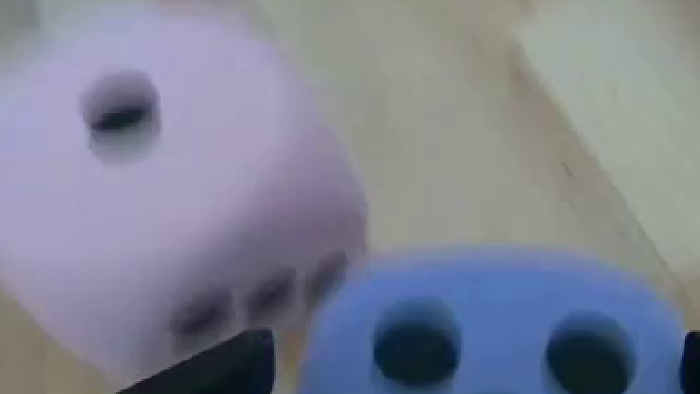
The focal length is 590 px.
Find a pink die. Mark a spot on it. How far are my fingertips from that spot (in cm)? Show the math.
Where the fingertips would meet: pixel (484, 351), depth ≈ 10.9 cm
Pink die: pixel (160, 193), depth ≈ 12.8 cm
Forward = object depth - fingertip depth = 12.8 - 10.9 = 1.9 cm
Right of the fingertips ≈ -6.9 cm
Down from the fingertips ≈ -3.1 cm
Straight-line distance = √(forward² + right² + down²) = √(1.9² + (-6.9)² + (-3.1)²) = 7.8 cm
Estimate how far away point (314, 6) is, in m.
0.26
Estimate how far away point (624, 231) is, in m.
0.21
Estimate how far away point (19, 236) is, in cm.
12.5
